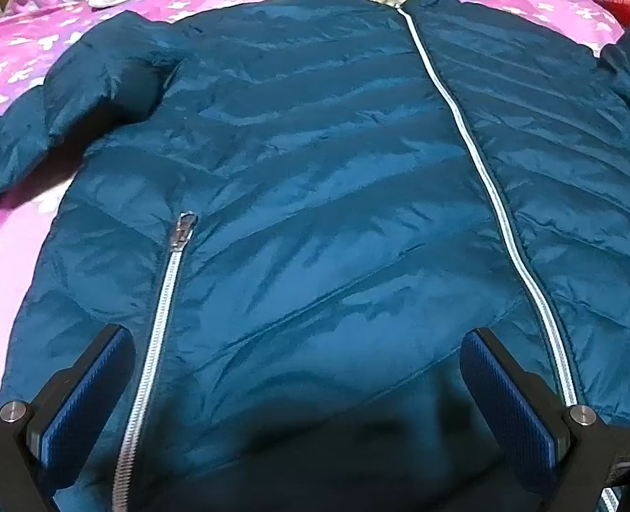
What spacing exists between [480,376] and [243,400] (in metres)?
0.088

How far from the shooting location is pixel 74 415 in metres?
0.070

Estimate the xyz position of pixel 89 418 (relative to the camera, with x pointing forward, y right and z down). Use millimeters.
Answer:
(78, -53, 41)

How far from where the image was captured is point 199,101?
27.0cm

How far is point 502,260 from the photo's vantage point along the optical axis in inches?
7.07

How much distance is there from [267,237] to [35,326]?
0.126 meters

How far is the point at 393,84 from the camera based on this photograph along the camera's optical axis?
29.2 cm

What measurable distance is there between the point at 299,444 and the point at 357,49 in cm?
32.9

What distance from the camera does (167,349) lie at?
0.523 feet

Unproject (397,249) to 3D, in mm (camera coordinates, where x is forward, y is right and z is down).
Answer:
(181, 39, -3)

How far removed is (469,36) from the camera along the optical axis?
36.0 centimetres

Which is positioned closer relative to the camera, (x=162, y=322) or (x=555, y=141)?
(x=162, y=322)

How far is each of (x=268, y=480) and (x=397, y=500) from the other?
0.046 metres

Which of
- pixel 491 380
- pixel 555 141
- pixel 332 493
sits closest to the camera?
pixel 491 380

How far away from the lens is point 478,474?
0.390 ft

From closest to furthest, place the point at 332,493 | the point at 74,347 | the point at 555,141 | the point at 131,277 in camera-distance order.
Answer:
the point at 332,493 → the point at 74,347 → the point at 131,277 → the point at 555,141

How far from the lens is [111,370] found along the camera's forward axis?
92 mm

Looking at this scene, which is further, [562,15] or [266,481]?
[562,15]

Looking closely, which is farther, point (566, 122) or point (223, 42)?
point (223, 42)

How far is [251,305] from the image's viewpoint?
0.167m

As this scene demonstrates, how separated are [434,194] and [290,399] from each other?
0.128m

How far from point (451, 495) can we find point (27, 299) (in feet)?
0.695

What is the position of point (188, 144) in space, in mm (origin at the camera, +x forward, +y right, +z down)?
(233, -81, -70)
